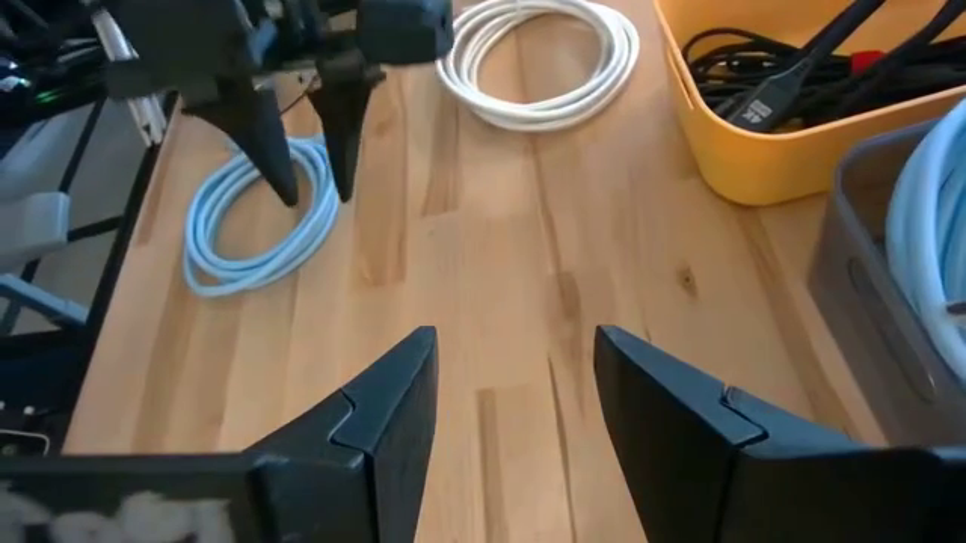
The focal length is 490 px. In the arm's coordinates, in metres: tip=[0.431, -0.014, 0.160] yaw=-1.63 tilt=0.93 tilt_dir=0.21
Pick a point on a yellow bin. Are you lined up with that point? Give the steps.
Yellow bin: pixel (762, 168)
Going straight down, the gripper lands at: (612, 464)
Offset right in the picture: about 0.093 m
Offset up in the picture: about 0.123 m
Picture right, in the arm's axes = (cos(yaw), sin(yaw)) = (cos(-1.63), sin(-1.63)) = (-0.059, -0.998)
Picture up, in the arm's axes = (-sin(yaw), cos(yaw)) = (0.998, -0.059)
Move = offset right * picture right + offset up * picture up = 0.093 * (-0.059, -0.998) + 0.123 * (0.998, -0.059) = (0.117, -0.100) m
Goal = tip + move = (0.431, -0.014) + (0.117, -0.100) = (0.548, -0.114) m
Length of the move = sqrt(0.117^2 + (-0.100)^2) = 0.154 m
Lined up (within 0.02 m)? 0.154 >= 0.02, so no
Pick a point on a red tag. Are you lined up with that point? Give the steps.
Red tag: pixel (867, 58)
Going straight down, the gripper lands at: (612, 464)
Offset right in the picture: about 0.170 m
Offset up in the picture: about 0.204 m
Picture right, in the arm's axes = (cos(yaw), sin(yaw)) = (cos(-1.63), sin(-1.63)) = (-0.059, -0.998)
Picture up, in the arm's axes = (-sin(yaw), cos(yaw)) = (0.998, -0.059)
Move = offset right * picture right + offset up * picture up = 0.170 * (-0.059, -0.998) + 0.204 * (0.998, -0.059) = (0.194, -0.182) m
Goal = tip + move = (0.431, -0.014) + (0.194, -0.182) = (0.625, -0.196) m
Length of the move = sqrt(0.194^2 + (-0.182)^2) = 0.266 m
Lined up (within 0.02 m)? 0.266 >= 0.02, so no
